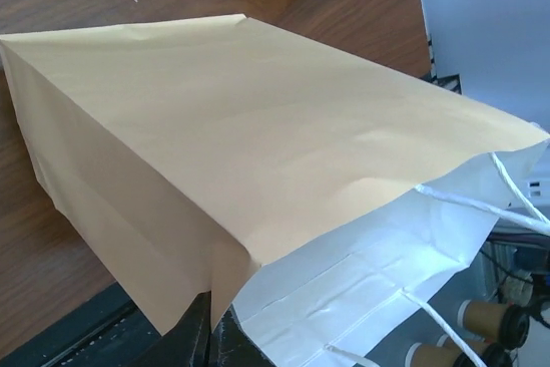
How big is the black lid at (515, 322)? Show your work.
Physical size ≈ 8.4 cm
Opposite edges: (509, 349), (519, 306)
Size in the image = √((519 − 509)² + (349 − 306)²) = 44 px
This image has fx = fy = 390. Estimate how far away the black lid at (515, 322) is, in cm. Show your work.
Distance = focal length × physical size / size in the image = 390 × 8.4 / 44 = 74.5 cm
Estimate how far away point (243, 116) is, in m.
0.179
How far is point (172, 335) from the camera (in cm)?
9.9
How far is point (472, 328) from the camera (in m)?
0.784
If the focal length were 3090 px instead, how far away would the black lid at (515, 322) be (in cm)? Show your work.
Distance = focal length × physical size / size in the image = 3090 × 8.4 / 44 = 589.9 cm
